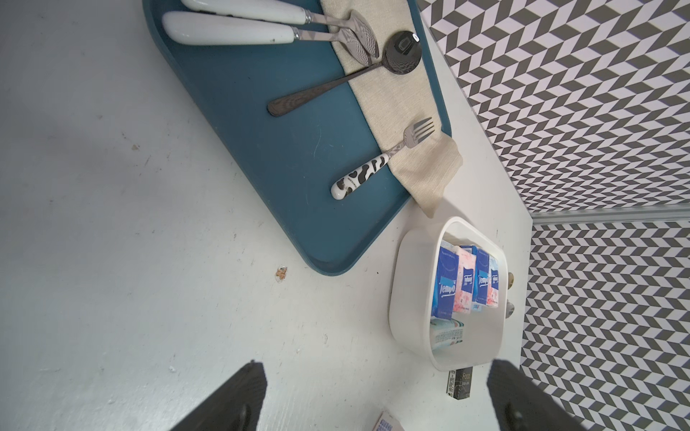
- Taking depth into account, what's the distance between pixel (x=633, y=36) and pixel (x=580, y=407)? Spell it out.
- eighty centimetres
- Taking depth into account, what's the distance between pixel (x=380, y=334) and pixel (x=605, y=183)? Spell it out.
- seventy-four centimetres
- Taking depth into account, what's the distance between pixel (x=235, y=97) and pixel (x=277, y=394)? Spell it out.
- twenty-three centimetres
- Pixel (x=580, y=407) is how far from the camera? Spell it out.
- sixty-five centimetres
